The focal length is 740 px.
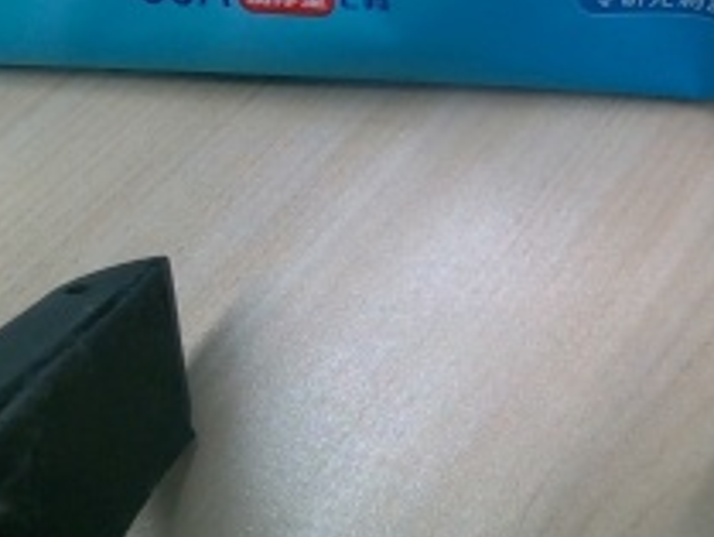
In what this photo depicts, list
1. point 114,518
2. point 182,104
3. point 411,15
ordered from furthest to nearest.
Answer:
point 182,104 → point 411,15 → point 114,518

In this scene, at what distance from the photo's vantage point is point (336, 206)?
0.11 meters

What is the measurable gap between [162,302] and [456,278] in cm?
4.1

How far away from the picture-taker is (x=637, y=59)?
10.4 centimetres

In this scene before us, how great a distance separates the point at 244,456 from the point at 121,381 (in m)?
0.03

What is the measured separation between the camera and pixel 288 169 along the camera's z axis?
4.61 inches

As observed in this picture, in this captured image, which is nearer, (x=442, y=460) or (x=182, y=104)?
(x=442, y=460)

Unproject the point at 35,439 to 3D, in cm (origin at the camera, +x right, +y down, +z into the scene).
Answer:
(-2.6, 1.4, 6.6)

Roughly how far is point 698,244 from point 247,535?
0.240 feet

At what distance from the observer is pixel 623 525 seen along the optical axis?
0.09 meters

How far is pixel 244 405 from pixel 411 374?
2.3 cm

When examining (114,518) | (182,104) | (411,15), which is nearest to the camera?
(114,518)

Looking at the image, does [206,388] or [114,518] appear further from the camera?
[206,388]

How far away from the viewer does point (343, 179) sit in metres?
0.12

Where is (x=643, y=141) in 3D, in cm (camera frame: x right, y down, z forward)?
(4.5, -2.0, 11.1)

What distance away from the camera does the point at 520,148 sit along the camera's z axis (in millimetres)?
113

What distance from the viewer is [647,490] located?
9.1 centimetres

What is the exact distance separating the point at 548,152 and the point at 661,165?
1.8 centimetres

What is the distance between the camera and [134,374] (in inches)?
3.12

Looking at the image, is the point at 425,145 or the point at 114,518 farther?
the point at 425,145

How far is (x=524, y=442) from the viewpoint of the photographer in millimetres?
95

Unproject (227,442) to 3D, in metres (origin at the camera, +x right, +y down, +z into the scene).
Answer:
(-0.016, 0.023, 0.101)
